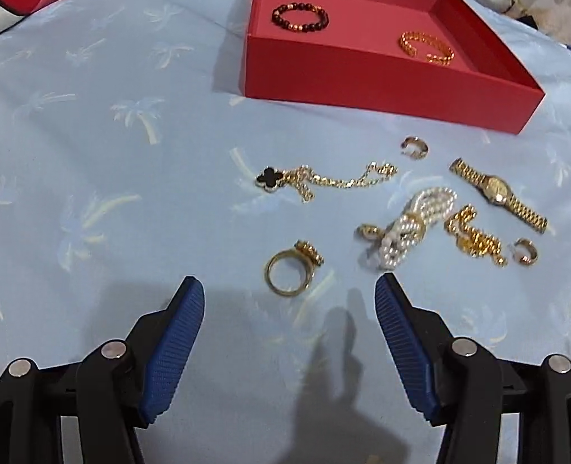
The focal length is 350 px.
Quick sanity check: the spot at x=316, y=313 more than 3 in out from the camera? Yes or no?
Yes.
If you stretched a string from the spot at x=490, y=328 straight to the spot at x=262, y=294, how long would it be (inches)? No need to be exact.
4 in
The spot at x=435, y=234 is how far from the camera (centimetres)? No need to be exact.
Somewhere near 17 cm.
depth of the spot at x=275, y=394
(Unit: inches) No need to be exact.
About 5 in from the camera.
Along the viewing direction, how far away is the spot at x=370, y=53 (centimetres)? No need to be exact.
Its depth is about 19 cm.
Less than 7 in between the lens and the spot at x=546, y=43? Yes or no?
No.
